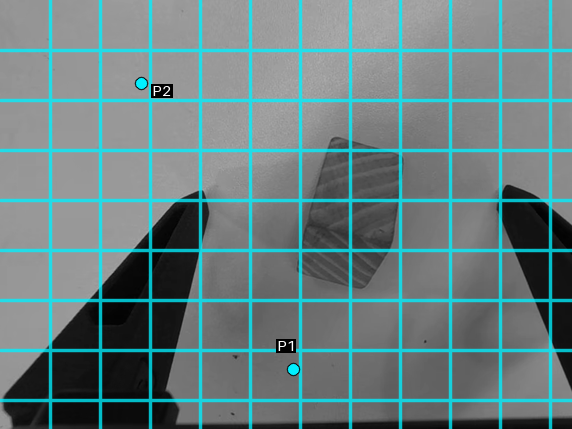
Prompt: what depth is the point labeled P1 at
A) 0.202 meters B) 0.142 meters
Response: B) 0.142 meters

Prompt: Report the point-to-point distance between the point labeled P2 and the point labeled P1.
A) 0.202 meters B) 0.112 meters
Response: B) 0.112 meters

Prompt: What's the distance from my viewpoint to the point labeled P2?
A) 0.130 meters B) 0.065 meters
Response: A) 0.130 meters

